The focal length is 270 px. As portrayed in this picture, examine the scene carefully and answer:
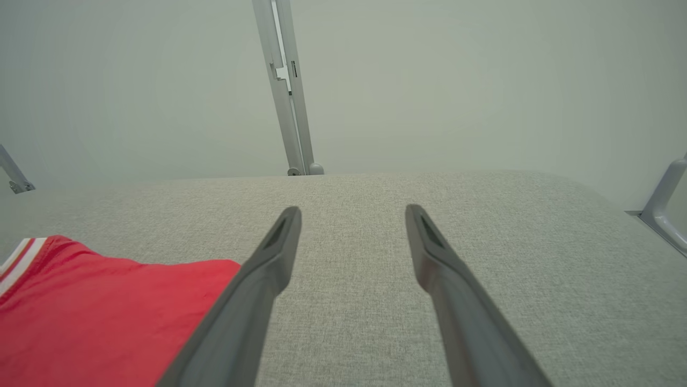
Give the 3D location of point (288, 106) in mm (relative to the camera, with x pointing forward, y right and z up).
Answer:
(660, -136, 217)

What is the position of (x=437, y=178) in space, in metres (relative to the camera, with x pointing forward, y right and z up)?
(0.382, 0.137, 0.021)

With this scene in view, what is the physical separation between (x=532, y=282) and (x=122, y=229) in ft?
1.444

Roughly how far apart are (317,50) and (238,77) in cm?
20.1

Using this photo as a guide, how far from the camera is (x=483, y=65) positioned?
1.873 ft

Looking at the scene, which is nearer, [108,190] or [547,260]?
[547,260]

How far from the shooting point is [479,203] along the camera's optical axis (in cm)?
31.5

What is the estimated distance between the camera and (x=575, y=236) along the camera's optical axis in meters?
0.259

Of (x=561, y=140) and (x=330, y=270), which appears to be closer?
(x=330, y=270)

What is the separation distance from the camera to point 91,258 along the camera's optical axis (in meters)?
0.237

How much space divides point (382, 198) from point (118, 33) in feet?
2.436

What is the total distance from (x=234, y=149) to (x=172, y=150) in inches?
7.56

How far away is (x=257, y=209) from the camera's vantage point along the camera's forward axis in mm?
333

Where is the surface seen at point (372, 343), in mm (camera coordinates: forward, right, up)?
(181, 20, -103)

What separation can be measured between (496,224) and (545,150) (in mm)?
525

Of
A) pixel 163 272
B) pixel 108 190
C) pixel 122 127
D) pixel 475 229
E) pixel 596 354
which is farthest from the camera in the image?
pixel 122 127

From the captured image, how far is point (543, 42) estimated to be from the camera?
53.3cm

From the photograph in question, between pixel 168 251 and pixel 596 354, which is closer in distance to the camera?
pixel 596 354

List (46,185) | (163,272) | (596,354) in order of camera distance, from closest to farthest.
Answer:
(596,354) < (163,272) < (46,185)

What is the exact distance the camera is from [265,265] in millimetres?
78

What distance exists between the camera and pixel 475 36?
544 millimetres

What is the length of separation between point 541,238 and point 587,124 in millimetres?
557

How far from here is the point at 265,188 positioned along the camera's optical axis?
15.35 inches
